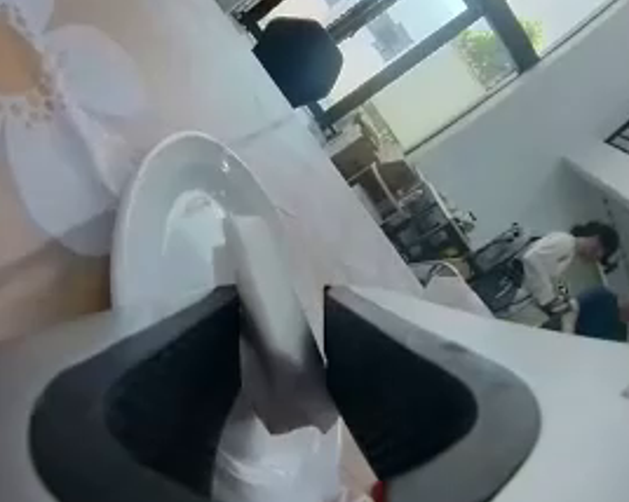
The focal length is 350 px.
(1) Depth comparison between the spot at (80, 139) and the spot at (594, 92): which is farther?
Solution: The spot at (594, 92) lies farther out.
(2) depth from camera for the spot at (444, 226)
A rough figure will do.
Solution: That's 3.3 m.
(3) What's the depth of the spot at (599, 134) in this frame? A rough figure will do.
Solution: Roughly 3.8 m from the viewpoint.
(4) Who's closer to the camera, the spot at (275, 130) or the spot at (395, 99)?
Solution: That would be the spot at (275, 130).
(5) Quick one: depth of the spot at (144, 62)? A rough figure will do.
Solution: Its depth is about 0.2 m.
(6) Next, the distance between the spot at (80, 139) and the spot at (594, 92). A rough figure will do.
Solution: It comes to 5.2 m.
